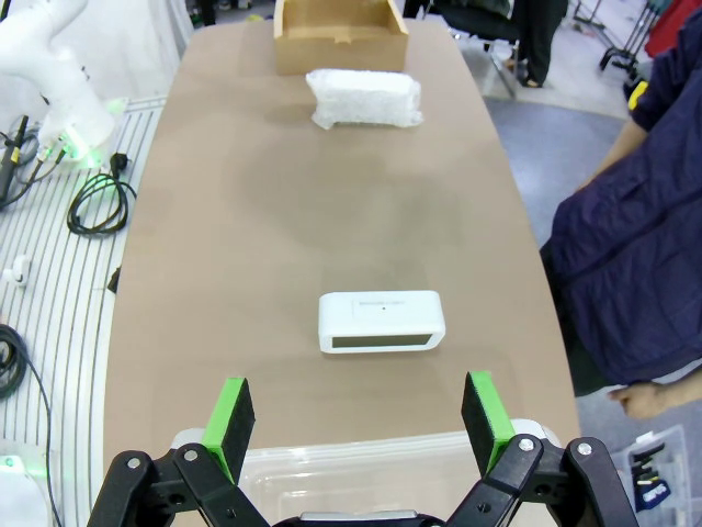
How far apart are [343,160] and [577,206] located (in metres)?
0.391

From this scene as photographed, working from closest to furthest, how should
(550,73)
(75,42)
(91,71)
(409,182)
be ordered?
(409,182)
(75,42)
(91,71)
(550,73)

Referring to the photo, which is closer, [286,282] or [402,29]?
[286,282]

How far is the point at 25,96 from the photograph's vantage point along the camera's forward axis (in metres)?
1.349

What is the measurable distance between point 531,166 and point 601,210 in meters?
1.500

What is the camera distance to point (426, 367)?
1.509ft

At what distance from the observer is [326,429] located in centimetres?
42.2

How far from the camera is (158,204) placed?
547 mm

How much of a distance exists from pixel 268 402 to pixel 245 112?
0.479 metres

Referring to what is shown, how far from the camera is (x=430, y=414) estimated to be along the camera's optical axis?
434mm

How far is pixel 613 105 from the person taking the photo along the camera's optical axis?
226.4 cm

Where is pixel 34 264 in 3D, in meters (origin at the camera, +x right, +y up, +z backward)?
(-0.645, 0.016, -0.634)

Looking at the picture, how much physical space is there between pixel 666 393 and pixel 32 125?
60.70 inches

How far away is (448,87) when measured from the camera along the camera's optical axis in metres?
0.697

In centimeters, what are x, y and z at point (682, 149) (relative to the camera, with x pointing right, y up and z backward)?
(42.5, 15.6, -36.6)

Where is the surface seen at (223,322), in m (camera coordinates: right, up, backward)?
(-0.157, -0.062, -0.473)

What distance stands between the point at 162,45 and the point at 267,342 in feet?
6.029

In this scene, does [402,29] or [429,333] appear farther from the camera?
[402,29]

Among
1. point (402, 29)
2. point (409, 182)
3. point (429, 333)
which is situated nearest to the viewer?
point (429, 333)

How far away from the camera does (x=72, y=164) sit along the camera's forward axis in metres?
0.729

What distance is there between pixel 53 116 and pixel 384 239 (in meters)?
0.761

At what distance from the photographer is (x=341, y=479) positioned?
1.319 ft

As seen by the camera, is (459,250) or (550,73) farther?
(550,73)
